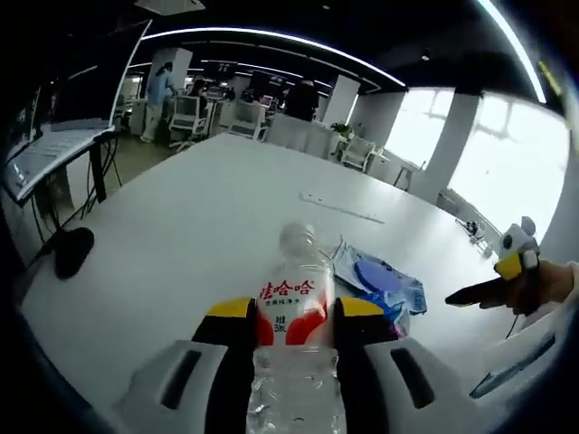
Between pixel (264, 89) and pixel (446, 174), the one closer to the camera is pixel (446, 174).
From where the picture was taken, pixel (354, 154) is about 3.21 meters away.
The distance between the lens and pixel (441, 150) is 2.30 meters.
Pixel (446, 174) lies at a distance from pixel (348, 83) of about 4.24 meters.
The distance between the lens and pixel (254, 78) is 2.68 meters.
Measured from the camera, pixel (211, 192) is 0.42 meters away.
